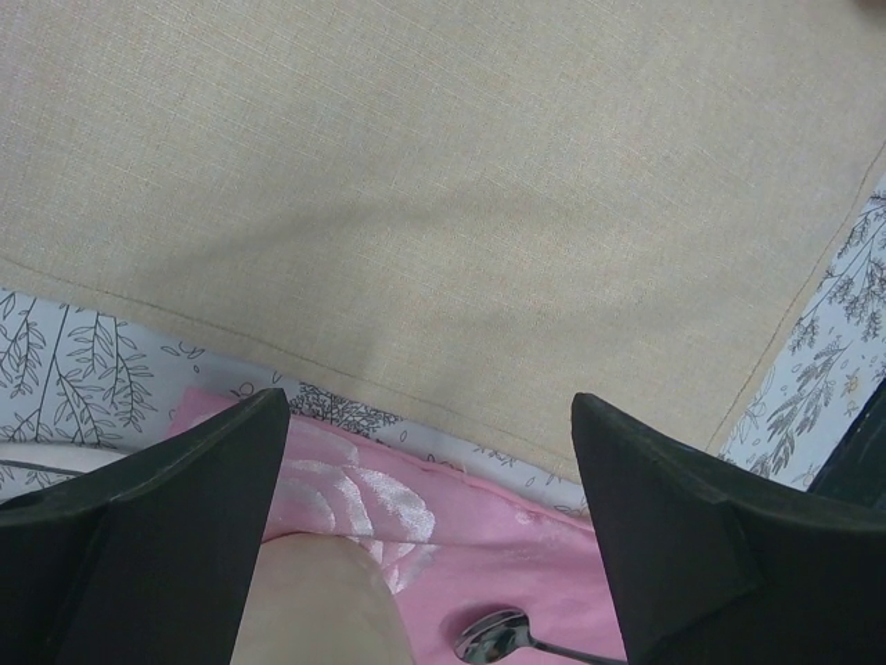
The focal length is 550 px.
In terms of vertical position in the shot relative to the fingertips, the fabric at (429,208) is further up.
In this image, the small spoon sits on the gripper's right.
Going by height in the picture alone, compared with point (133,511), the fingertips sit higher.
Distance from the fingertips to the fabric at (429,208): 10.1 cm.
